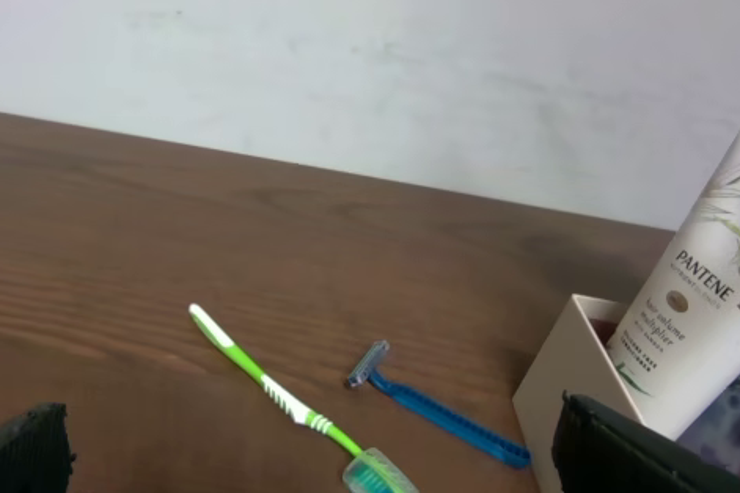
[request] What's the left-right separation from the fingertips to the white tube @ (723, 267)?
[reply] 19 centimeters to the right
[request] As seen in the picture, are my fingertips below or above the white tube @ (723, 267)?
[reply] below
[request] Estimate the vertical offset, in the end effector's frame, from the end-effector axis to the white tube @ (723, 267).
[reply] 4 centimeters down
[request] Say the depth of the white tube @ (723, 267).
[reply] ~22 centimeters
